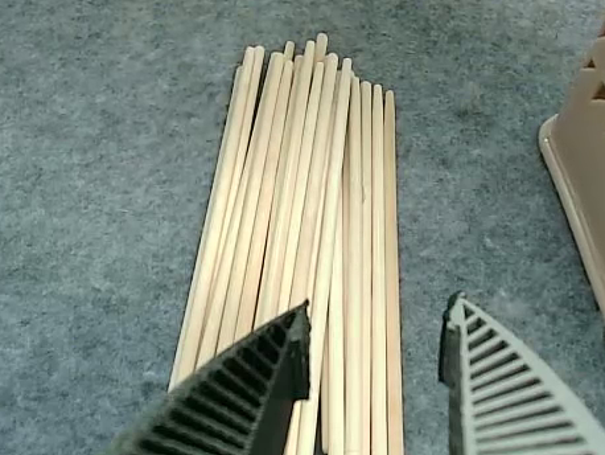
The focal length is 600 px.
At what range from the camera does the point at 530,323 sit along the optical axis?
0.222 meters

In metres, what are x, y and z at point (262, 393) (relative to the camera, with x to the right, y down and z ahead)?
(-0.007, 0.030, 0.108)

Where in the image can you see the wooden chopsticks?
(305,179)

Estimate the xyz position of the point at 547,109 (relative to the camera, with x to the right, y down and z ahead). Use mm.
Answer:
(116, -56, 276)

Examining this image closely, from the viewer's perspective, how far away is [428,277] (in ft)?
0.769

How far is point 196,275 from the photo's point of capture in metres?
0.235

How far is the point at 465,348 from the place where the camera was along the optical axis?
10.8 cm

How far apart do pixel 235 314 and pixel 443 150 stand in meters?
0.119

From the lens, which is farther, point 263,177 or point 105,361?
point 263,177

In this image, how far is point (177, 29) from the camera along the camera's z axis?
0.313 m

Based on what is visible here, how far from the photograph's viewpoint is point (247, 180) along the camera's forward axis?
0.835ft

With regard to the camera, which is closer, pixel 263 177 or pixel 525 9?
pixel 263 177

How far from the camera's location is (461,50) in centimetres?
29.7

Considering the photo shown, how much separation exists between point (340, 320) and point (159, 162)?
11.2 cm

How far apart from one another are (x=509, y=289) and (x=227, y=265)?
0.111 m

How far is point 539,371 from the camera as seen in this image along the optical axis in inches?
3.92

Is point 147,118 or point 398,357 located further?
point 147,118

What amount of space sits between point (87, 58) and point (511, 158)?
210 mm
